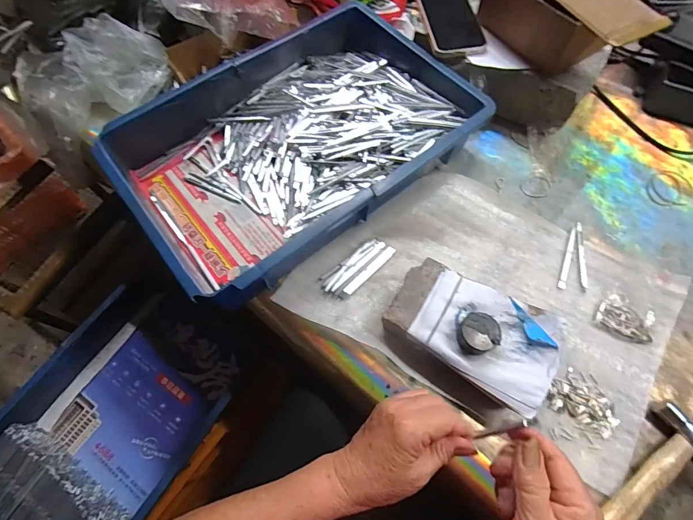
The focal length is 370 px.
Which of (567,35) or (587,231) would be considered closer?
(567,35)

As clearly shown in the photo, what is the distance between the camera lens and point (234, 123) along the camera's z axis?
1.701 feet

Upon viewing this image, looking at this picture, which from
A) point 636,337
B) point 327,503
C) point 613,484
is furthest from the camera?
point 636,337

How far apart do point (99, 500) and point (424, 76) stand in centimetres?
77.2

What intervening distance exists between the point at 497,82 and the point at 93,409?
815 mm

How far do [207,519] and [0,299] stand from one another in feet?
2.157

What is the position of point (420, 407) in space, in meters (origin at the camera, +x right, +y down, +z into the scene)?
(0.058, 0.116, 0.295)

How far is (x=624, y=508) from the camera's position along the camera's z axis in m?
0.338

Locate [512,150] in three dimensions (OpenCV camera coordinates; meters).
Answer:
(0.232, -0.154, 0.524)

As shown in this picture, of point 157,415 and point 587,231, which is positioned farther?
point 157,415

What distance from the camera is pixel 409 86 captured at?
1.721 feet

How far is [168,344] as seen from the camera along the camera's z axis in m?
0.676

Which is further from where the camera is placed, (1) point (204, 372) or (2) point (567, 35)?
(1) point (204, 372)

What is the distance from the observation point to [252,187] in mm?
493

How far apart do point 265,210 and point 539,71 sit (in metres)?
0.392

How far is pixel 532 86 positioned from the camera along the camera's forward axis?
0.492 meters

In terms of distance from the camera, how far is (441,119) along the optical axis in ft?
1.660

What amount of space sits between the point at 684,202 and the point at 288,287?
0.520 m

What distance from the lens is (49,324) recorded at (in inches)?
37.00

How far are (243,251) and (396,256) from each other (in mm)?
190

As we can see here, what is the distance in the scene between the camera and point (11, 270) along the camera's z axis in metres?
0.921

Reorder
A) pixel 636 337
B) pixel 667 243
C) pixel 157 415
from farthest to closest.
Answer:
pixel 157 415 → pixel 667 243 → pixel 636 337

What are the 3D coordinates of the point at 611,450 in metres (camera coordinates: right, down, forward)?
(0.265, 0.190, 0.375)
